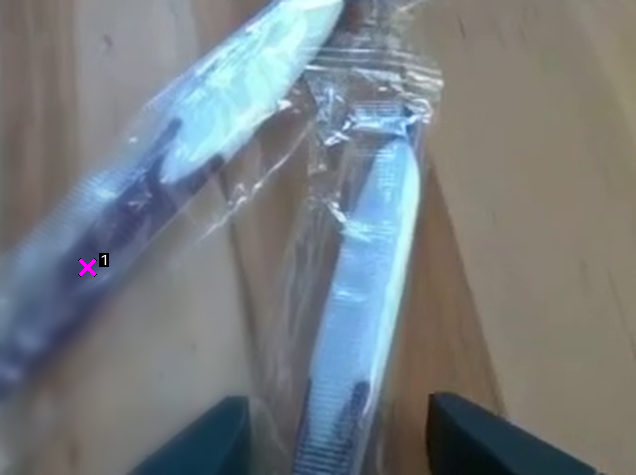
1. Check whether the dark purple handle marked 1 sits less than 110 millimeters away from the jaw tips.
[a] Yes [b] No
a
